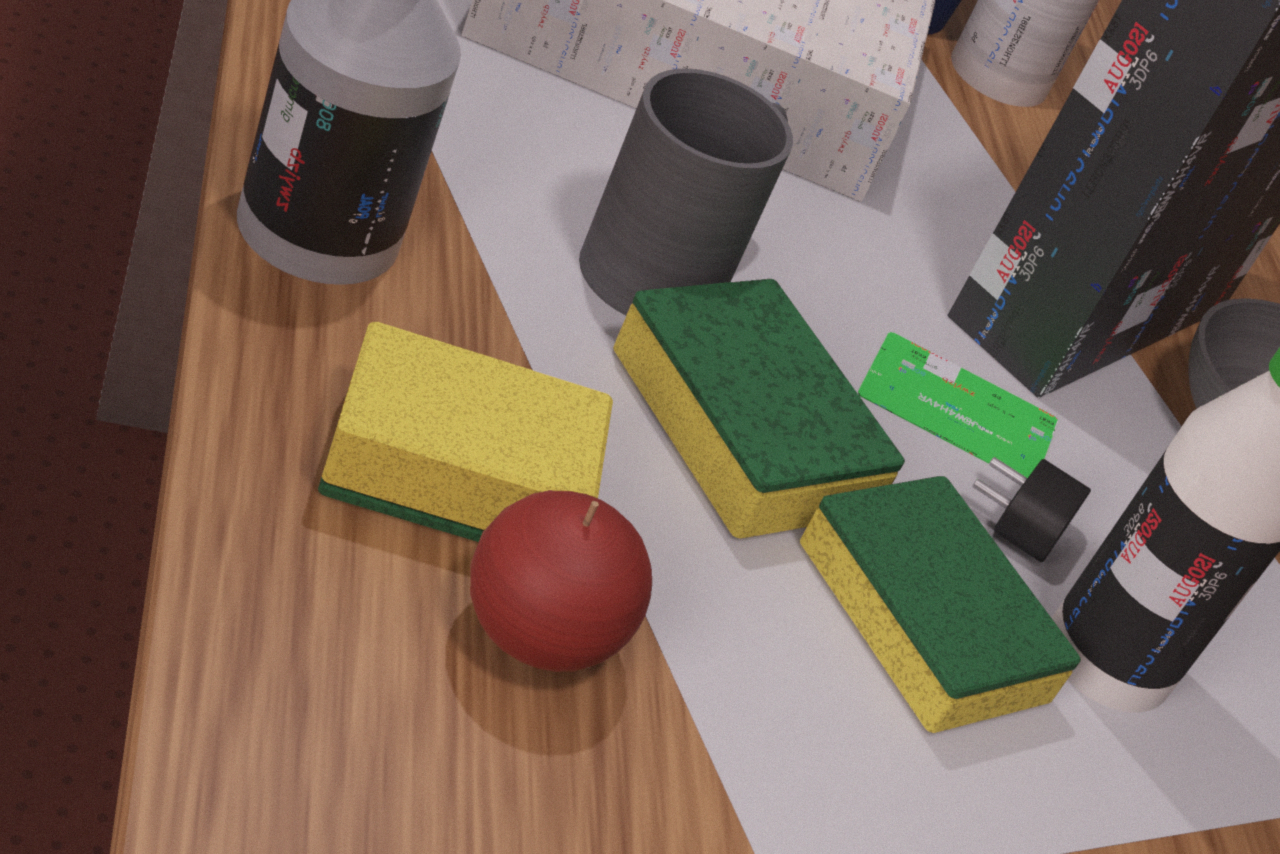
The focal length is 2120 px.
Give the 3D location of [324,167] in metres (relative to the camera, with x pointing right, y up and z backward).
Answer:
(-0.122, 0.101, -0.823)

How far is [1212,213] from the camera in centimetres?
94.6

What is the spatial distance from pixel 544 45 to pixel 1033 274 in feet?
0.851

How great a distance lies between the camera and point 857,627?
0.814 m

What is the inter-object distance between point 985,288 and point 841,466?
0.571 feet

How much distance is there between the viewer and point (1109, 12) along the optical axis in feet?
4.160

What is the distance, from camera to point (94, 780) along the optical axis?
150.3 centimetres

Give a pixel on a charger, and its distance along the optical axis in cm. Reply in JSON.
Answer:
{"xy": [1036, 506], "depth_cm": 86.7}

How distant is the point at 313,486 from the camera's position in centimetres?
77.9

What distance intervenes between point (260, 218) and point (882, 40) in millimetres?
337

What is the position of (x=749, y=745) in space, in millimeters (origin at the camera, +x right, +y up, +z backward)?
(39, -113, -756)

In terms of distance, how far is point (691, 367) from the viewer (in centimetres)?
84.5

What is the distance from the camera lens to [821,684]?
2.589 feet

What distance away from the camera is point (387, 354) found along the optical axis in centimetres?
78.7

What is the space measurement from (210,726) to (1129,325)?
488 mm

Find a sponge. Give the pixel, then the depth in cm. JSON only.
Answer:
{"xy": [458, 434], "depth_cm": 76.9}

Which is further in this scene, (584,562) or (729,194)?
(729,194)

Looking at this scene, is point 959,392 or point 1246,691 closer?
point 1246,691

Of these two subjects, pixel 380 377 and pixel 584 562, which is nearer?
pixel 584 562
